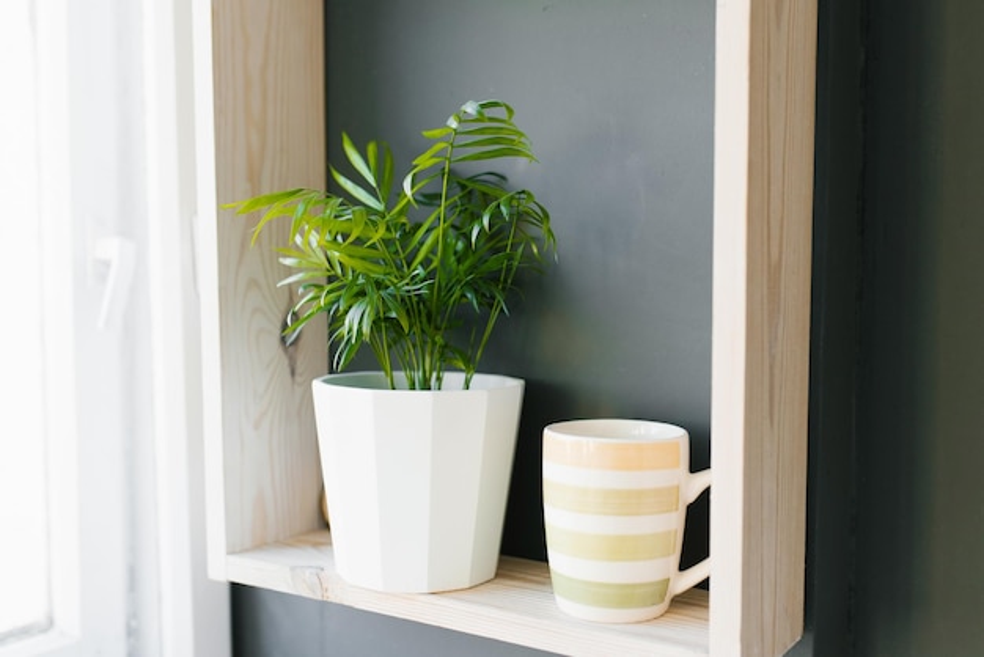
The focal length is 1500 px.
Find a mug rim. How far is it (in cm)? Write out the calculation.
Location: (616, 429)
Edges: (544, 428), (689, 434)
Apparent size = √((689 - 544)² + (434 - 428)²) = 145 px
True size ≈ 8.3 cm
Depth = focal length × true size / apparent size = 1500 × 8.3 / 145 = 85.9 cm
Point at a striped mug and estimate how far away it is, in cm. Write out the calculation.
Location: (618, 516)
Edges: (616, 420), (620, 621)
Apparent size = √((620 - 616)² + (621 - 420)²) = 201 px
True size ≈ 10.8 cm
Depth = focal length × true size / apparent size = 1500 × 10.8 / 201 = 80.6 cm
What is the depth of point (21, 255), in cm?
100.7
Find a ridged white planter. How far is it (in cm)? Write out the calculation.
Location: (417, 478)
Edges: (417, 390), (417, 591)
Apparent size = 591 - 390 = 201 px
True size ≈ 11.5 cm
Depth = focal length × true size / apparent size = 1500 × 11.5 / 201 = 85.8 cm
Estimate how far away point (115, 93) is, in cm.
104.3
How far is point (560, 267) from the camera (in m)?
0.930
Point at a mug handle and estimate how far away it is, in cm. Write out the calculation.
Location: (703, 566)
Edges: (686, 590), (698, 472)
Apparent size = √((698 - 686)² + (590 - 472)²) = 119 px
True size ≈ 6.5 cm
Depth = focal length × true size / apparent size = 1500 × 6.5 / 119 = 81.9 cm
